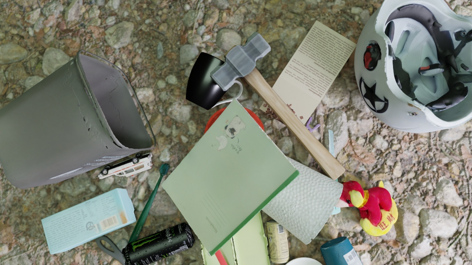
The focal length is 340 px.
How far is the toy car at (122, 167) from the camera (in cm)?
71.4
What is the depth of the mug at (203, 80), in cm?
70.7
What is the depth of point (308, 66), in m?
0.66
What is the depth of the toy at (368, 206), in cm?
67.4
